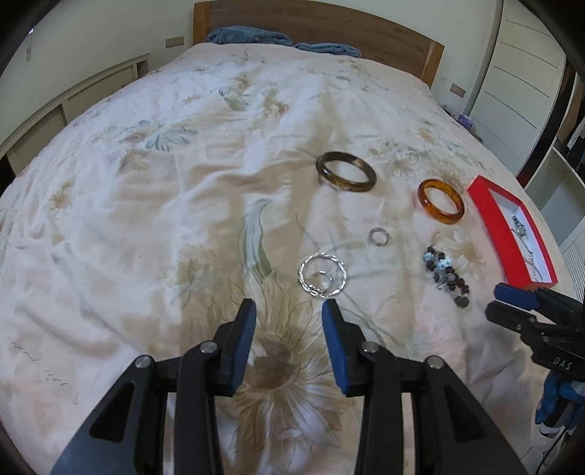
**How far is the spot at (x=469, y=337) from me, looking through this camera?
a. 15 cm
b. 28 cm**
a.

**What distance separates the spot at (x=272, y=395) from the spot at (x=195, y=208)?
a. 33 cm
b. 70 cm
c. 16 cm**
c.

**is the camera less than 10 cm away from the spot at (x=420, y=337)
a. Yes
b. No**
b.

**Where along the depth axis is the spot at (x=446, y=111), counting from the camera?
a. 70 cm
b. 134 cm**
b.

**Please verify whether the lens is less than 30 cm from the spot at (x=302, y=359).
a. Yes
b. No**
a.

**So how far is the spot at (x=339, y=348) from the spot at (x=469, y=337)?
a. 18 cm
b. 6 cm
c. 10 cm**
a.

